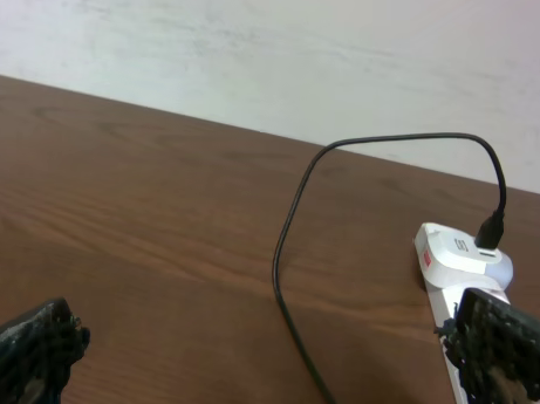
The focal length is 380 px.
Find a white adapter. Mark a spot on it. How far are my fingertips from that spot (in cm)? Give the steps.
Where the fingertips would meet: pixel (255, 331), depth ≈ 9.5 cm
White adapter: pixel (462, 267), depth ≈ 31.8 cm
Ahead = object depth − fingertip depth = 31.8 − 9.5 = 22.3 cm
Right of the fingertips ≈ 17.3 cm
Down from the fingertips ≈ 2.9 cm
Total distance = √(ahead² + right² + down²) = √(22.3² + 17.3² + 2.9²) = 28.4 cm
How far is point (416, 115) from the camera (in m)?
0.548
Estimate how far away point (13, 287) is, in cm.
29.2
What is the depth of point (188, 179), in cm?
45.6
